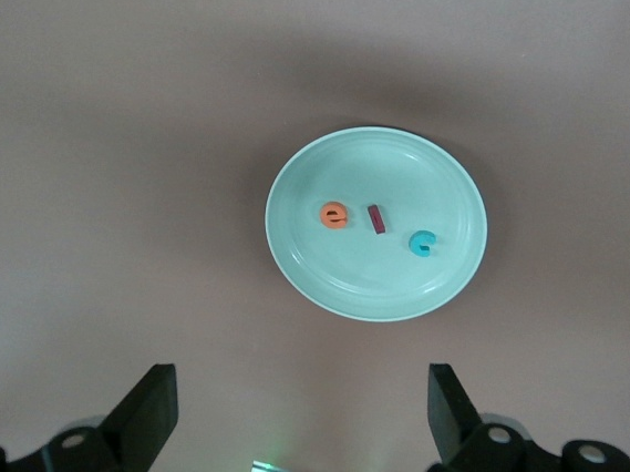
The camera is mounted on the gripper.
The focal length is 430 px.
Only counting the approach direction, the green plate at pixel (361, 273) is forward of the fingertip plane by 10.3 inches.
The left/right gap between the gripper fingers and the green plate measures 1.6 inches to the right.
